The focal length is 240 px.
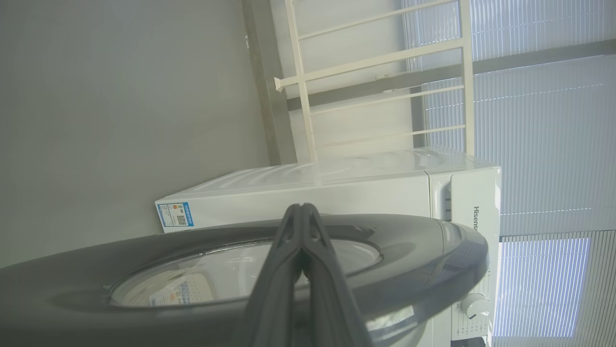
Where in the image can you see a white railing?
(380,73)

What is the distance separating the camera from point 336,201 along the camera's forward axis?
0.426m

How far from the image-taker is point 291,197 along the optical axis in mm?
460
